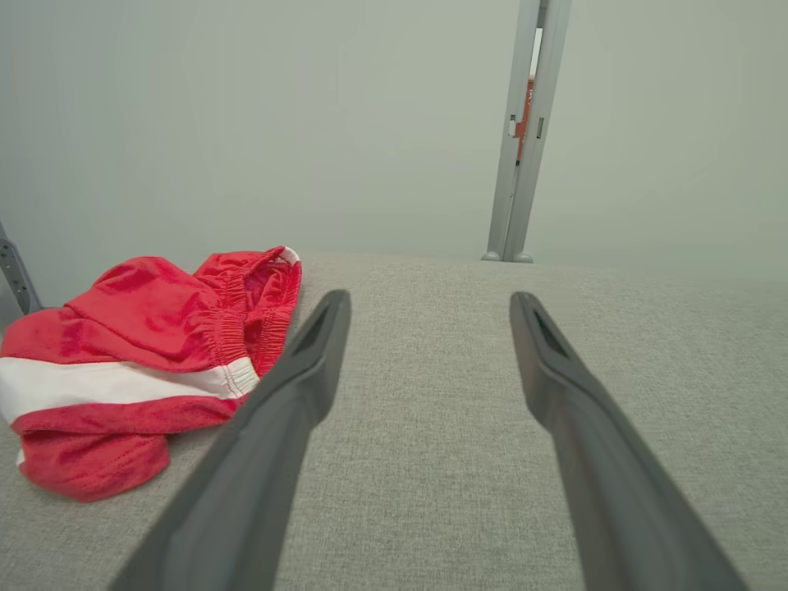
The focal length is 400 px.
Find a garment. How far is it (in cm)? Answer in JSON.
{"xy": [131, 366], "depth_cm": 23.5}
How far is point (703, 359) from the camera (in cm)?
31.4
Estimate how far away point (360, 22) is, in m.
0.63
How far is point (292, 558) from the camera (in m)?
0.19
